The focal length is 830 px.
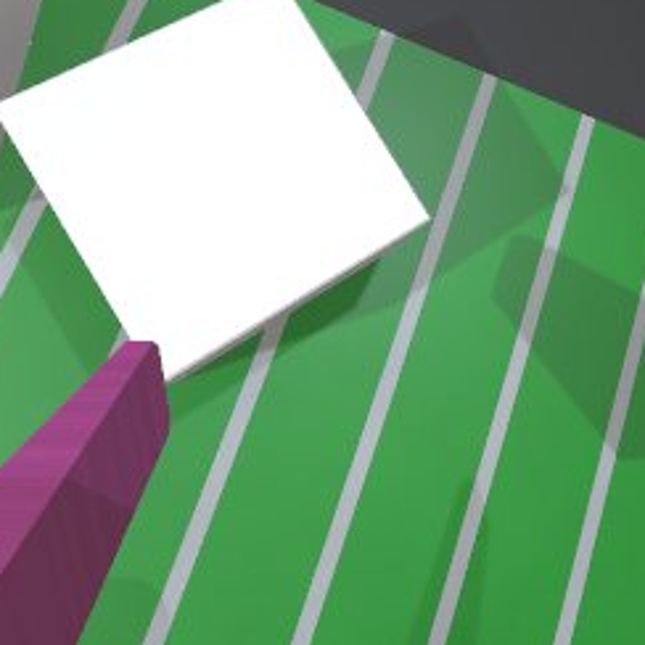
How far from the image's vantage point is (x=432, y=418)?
17.0cm

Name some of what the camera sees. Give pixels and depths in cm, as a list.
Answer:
- cube (215, 173): 12.3 cm

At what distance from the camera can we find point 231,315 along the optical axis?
0.401ft

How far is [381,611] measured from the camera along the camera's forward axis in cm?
16.8

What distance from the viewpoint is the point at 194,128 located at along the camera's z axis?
0.403 feet

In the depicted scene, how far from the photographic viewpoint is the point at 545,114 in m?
0.176
